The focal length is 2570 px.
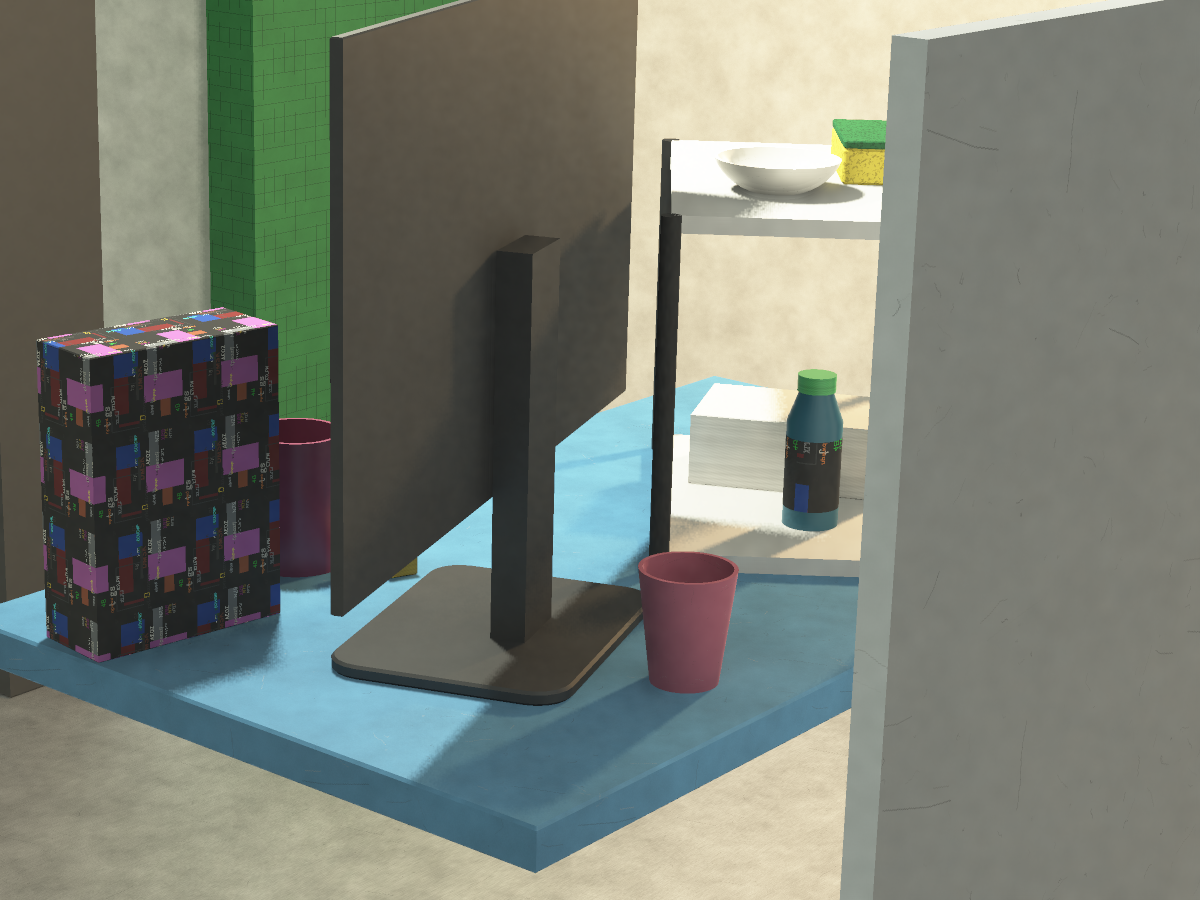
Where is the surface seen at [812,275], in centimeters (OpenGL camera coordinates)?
(35.1, 28.8, -424.1)

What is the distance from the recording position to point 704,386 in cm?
243.8

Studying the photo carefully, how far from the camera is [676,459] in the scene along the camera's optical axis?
215.9 cm

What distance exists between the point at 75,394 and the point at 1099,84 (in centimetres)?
70.3

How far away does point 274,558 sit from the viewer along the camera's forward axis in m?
1.80

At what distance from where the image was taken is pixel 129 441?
1.69 metres

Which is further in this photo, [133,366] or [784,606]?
[784,606]

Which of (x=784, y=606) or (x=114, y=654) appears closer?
(x=114, y=654)

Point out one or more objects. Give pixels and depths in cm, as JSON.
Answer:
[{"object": "monitor", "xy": [473, 330], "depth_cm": 165.6}, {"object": "box", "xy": [159, 480], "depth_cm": 171.6}]

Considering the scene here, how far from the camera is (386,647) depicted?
5.679 ft

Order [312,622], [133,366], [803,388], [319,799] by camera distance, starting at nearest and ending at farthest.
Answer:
[133,366]
[312,622]
[803,388]
[319,799]

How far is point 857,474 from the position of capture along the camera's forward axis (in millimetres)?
2060

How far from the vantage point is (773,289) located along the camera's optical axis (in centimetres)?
426.6

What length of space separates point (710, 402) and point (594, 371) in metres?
0.22

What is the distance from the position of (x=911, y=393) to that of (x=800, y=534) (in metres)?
0.72

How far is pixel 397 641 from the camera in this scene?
174.2 cm

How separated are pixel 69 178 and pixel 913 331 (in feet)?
7.54

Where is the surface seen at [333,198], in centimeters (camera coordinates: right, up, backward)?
(-14.9, 14.0, -143.2)
